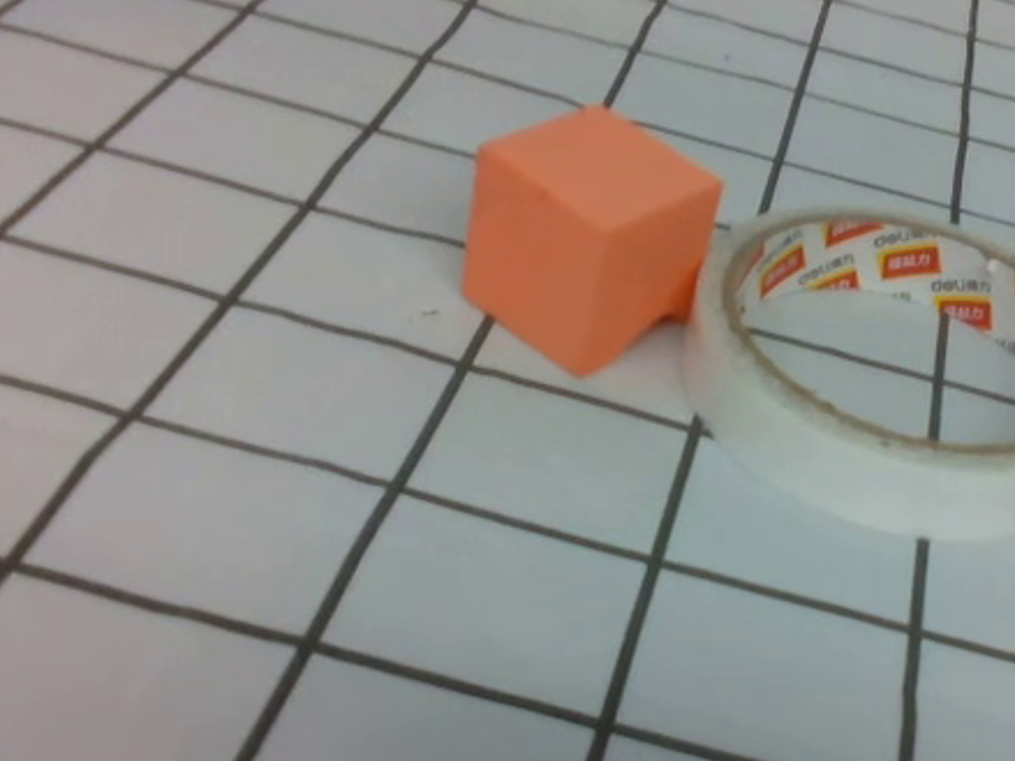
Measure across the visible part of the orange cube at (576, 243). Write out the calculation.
Physical size ≈ 4.9 cm
Edge pixels: (517, 336), (647, 133)
Size in pixels = √((647 − 517)² + (336 − 133)²) = 241 px
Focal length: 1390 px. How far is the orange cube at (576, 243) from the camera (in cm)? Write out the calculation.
Depth = focal length × physical size ÷ size in pixels = 1390 × 4.9 ÷ 241 = 28.3 cm
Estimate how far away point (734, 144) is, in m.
0.368
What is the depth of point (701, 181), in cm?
28.0
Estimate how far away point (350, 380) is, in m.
0.267
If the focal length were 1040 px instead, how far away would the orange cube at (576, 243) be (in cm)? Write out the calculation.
Depth = focal length × physical size ÷ size in pixels = 1040 × 4.9 ÷ 241 = 21.1 cm
